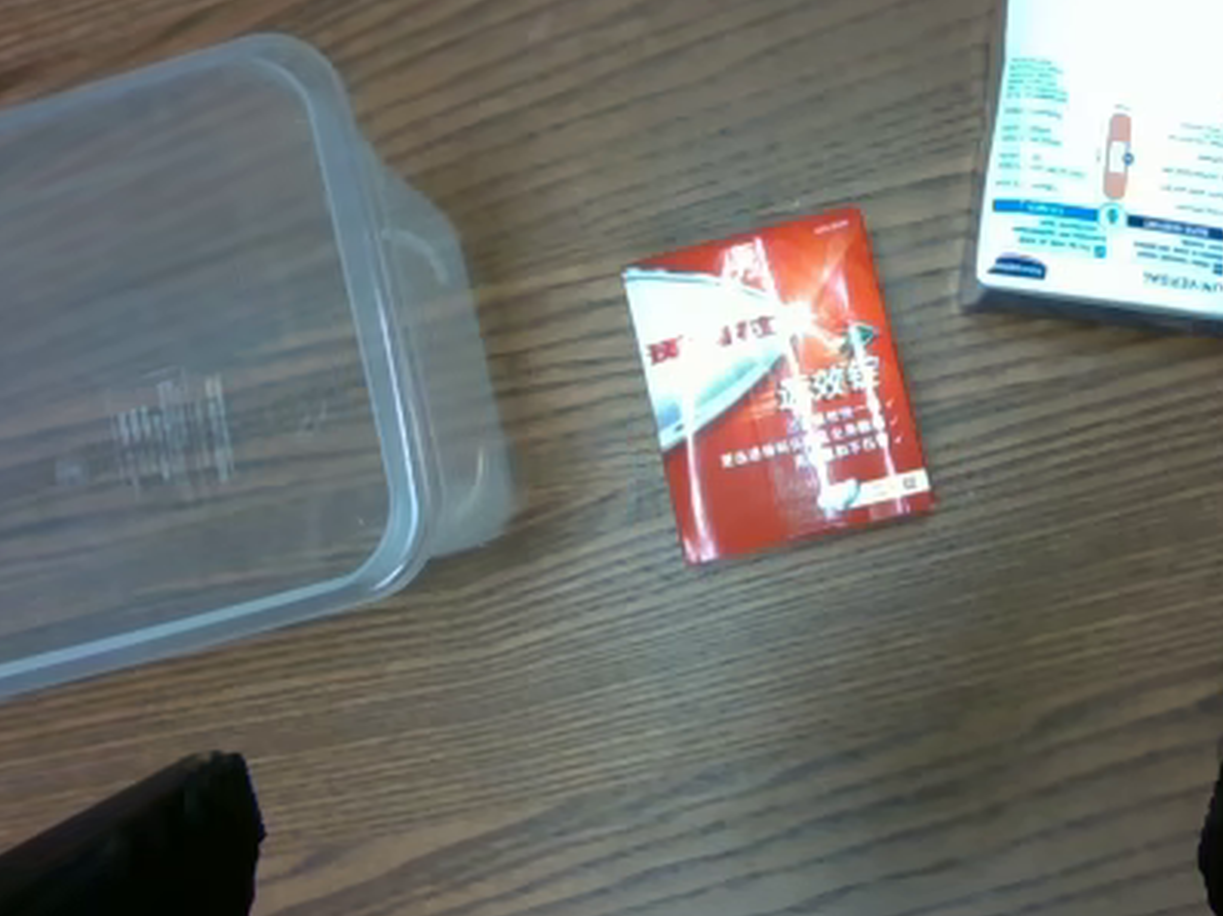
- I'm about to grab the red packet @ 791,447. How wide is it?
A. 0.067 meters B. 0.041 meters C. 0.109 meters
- A
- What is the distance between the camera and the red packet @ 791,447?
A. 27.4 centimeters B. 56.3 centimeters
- A
